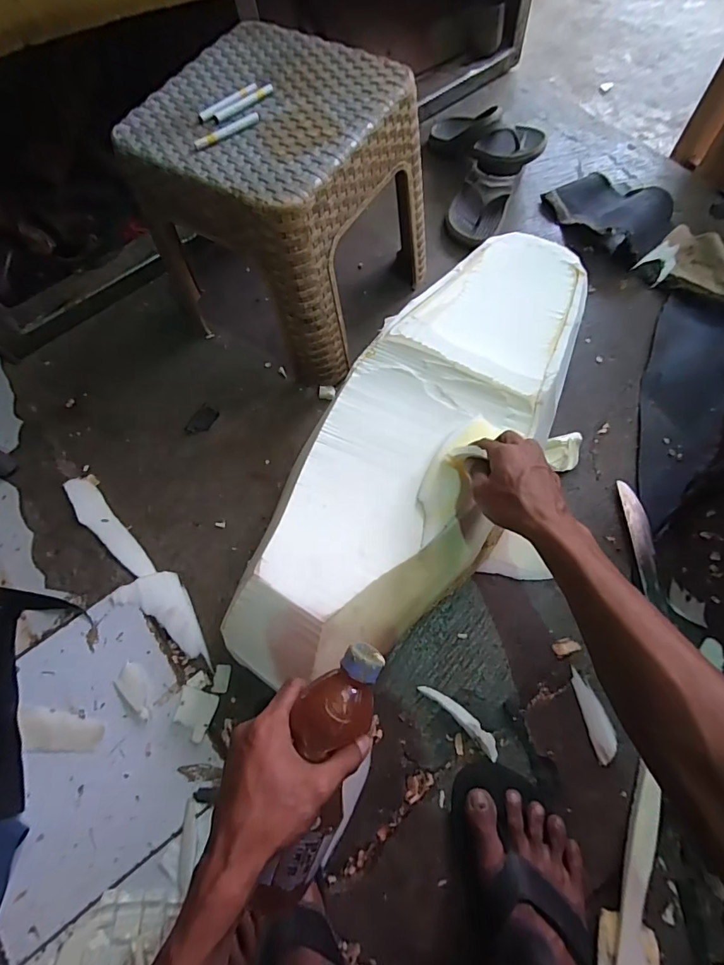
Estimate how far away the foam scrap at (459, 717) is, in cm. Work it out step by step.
Edge pixels: (419, 685), (497, 760)
Physical span ~ 12.9 cm
Apparent span = sqrt((497 - 419)**2 + (760 - 685)**2) = 108 px
Focal length ~ 440 px
Distance from the camera = focal length * physical span / apparent span = 440 * 12.9 / 108 = 52.6 cm
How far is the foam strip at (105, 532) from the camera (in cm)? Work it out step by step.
Edge pixels: (69, 480), (142, 577)
Physical span ~ 18.0 cm
Apparent span = sqrt((142 - 69)**2 + (577 - 480)**2) = 121 px
Distance from the camera = focal length * physical span / apparent span = 440 * 18.0 / 121 = 65.5 cm
